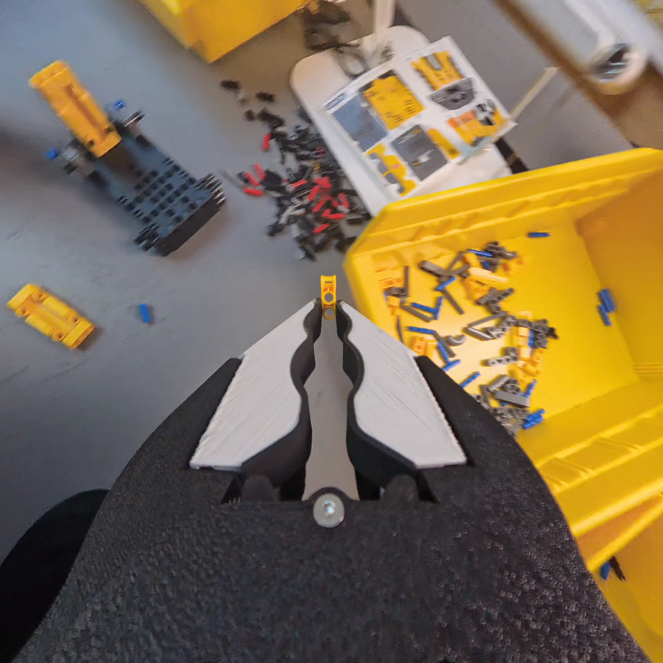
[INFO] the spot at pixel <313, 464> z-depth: 23.9 centimeters
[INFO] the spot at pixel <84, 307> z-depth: 22.8 centimeters
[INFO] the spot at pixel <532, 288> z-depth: 29.1 centimeters
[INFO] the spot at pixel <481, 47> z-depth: 32.9 centimeters
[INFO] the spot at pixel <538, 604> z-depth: 4.1 centimeters
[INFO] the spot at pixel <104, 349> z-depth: 22.6 centimeters
